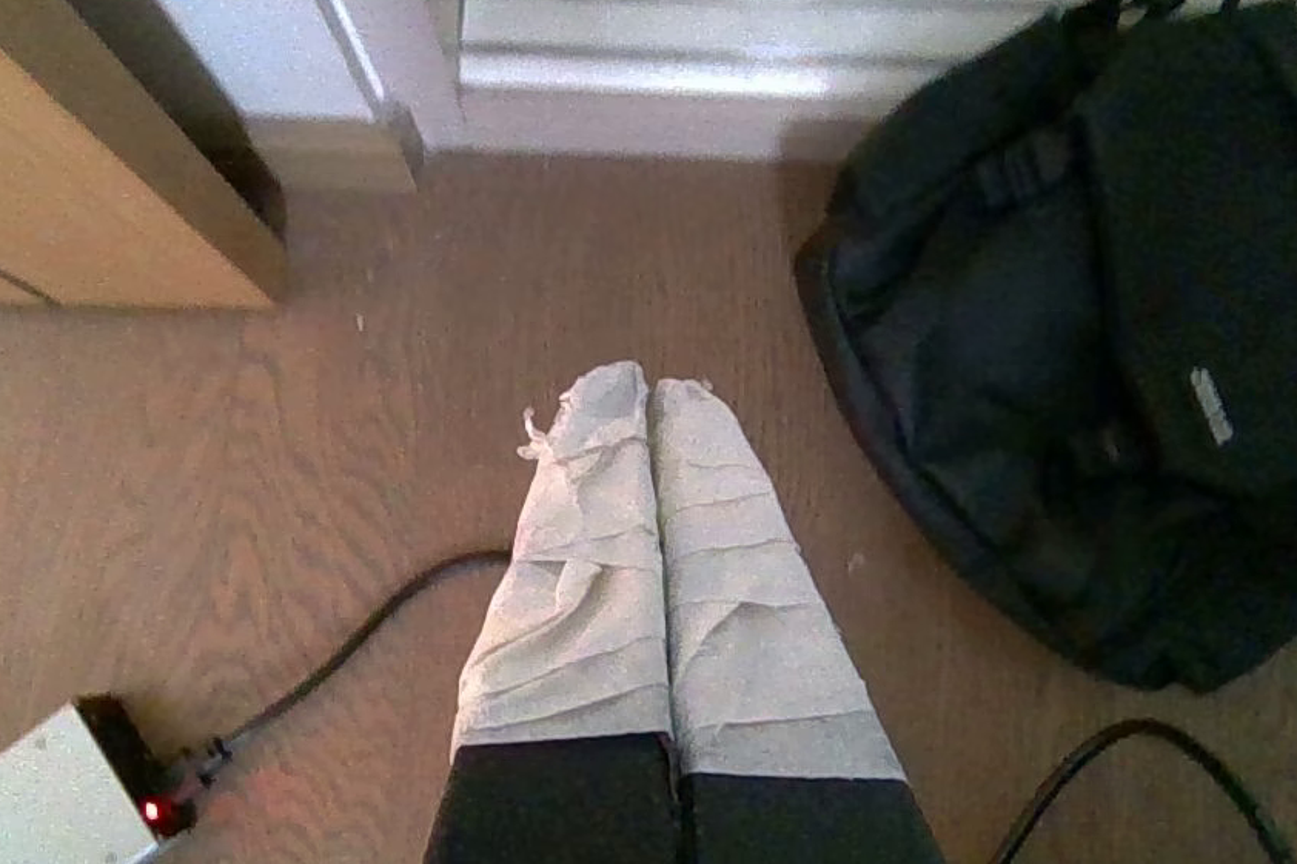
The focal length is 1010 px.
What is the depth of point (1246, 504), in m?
0.543
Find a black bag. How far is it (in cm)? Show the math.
Pixel: (1119, 358)
Endpoints: (989, 50), (1289, 639)
Size in pixels = √((1289 − 989)² + (639 − 50)²) = 661 px
Real size ≈ 36.0 cm
Depth = focal length × real size ÷ size in pixels = 1010 × 36.0 ÷ 661 = 55.0 cm
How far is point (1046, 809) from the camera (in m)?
0.574
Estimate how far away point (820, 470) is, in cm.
61.3
